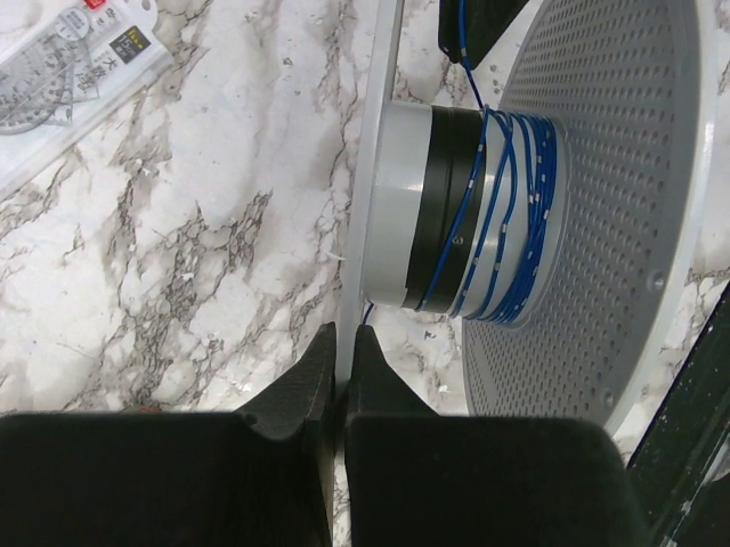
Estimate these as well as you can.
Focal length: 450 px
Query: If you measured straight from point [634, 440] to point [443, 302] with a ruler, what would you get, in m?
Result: 0.329 m
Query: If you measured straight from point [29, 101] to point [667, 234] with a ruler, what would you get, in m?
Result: 0.417 m
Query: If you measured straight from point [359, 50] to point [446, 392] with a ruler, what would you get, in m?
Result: 0.286 m
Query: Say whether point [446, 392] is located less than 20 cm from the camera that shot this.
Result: no
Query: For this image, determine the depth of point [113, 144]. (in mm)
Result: 342 mm
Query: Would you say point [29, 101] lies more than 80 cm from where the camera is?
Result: no
